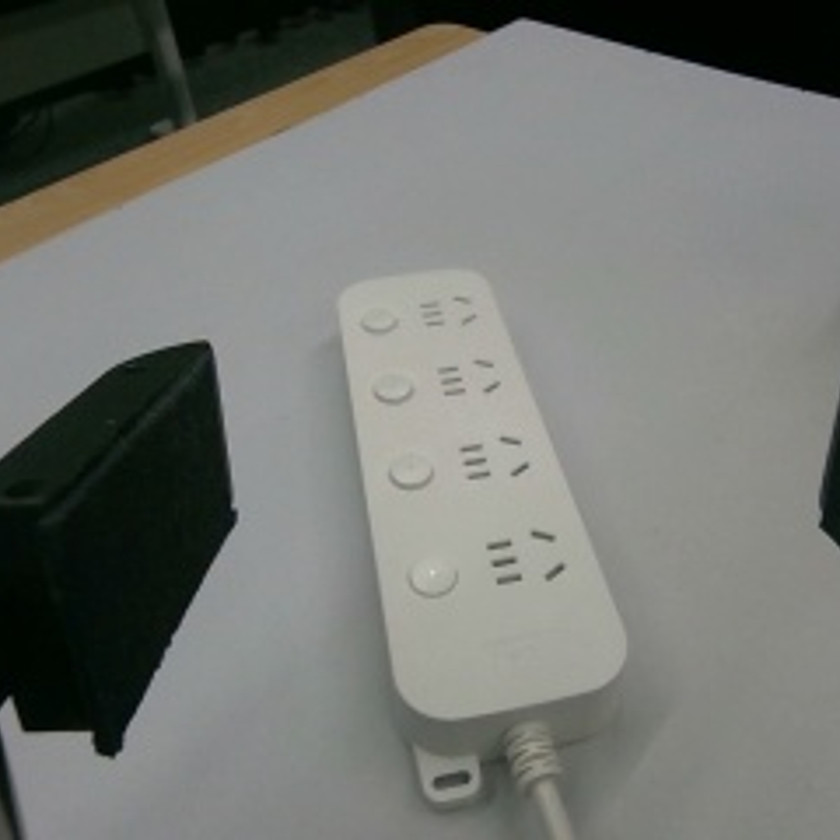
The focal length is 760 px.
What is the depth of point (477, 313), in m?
0.321
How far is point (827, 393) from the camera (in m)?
0.328
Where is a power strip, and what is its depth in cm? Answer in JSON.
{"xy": [505, 638], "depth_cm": 21.7}
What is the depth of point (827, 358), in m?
0.343
